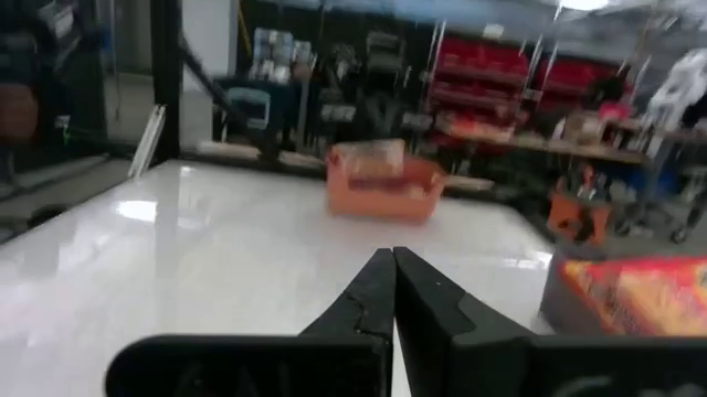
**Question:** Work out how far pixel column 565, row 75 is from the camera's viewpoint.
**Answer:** Pixel column 565, row 75 sits about 382.2 centimeters away.

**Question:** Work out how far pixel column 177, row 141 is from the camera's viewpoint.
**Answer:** Pixel column 177, row 141 sits about 71.2 centimeters away.

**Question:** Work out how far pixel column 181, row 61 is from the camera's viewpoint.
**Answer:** Pixel column 181, row 61 sits about 66.5 centimeters away.

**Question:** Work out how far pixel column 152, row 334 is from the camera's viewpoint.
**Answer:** Pixel column 152, row 334 sits about 29.1 centimeters away.

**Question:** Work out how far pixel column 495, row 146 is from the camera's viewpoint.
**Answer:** Pixel column 495, row 146 sits about 319.1 centimeters away.

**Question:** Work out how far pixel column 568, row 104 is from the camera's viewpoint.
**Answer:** Pixel column 568, row 104 sits about 386.5 centimeters away.

